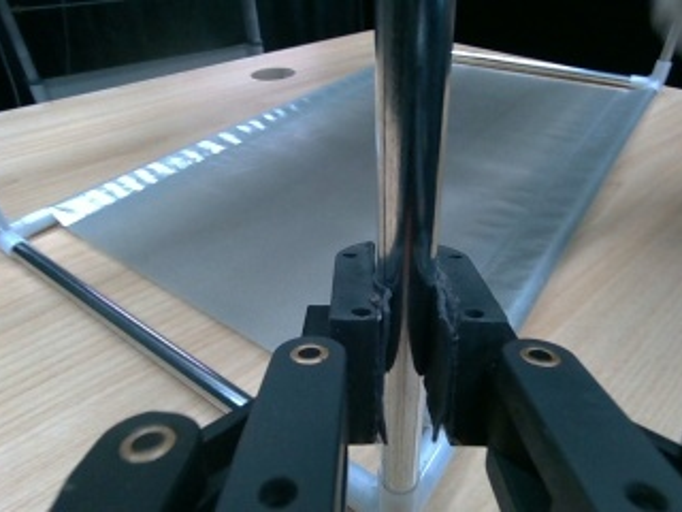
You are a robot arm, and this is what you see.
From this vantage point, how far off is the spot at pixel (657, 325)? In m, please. It's 0.198 m away.
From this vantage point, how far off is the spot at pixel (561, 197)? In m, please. It's 0.287 m away.
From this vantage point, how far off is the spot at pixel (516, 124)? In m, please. It's 0.384 m away.
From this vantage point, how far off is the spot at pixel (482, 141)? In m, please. It's 0.358 m away.
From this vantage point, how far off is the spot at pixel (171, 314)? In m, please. It's 0.219 m away.
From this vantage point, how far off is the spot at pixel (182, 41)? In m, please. It's 1.718 m away.
